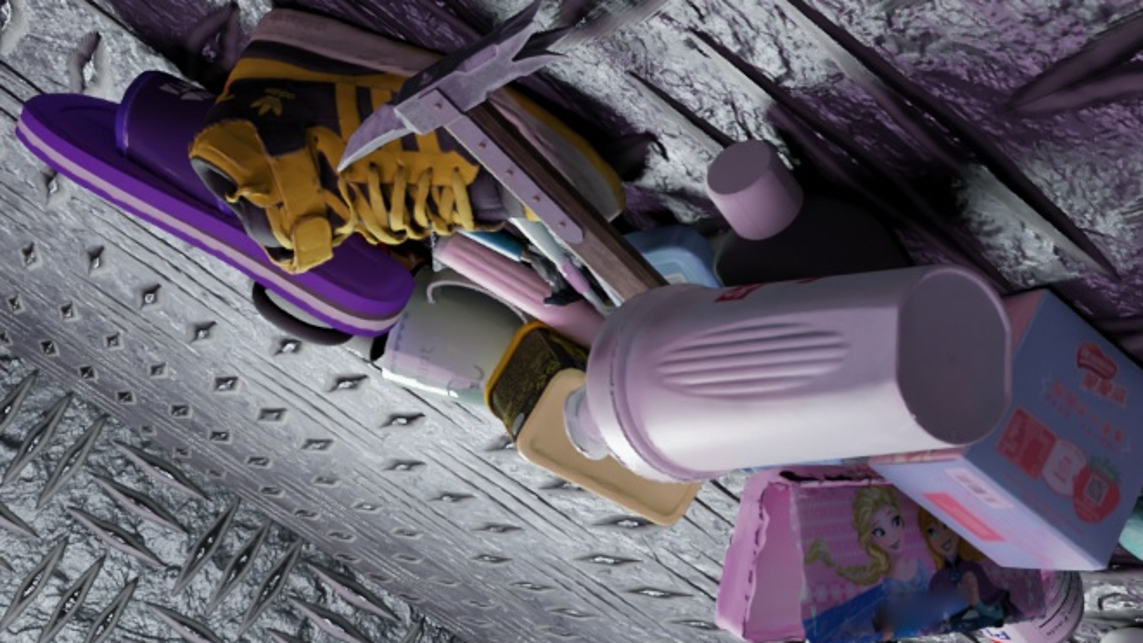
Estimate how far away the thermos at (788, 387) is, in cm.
70.0
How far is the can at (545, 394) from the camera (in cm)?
102.6
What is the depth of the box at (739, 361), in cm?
92.0
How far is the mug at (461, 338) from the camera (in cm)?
108.2
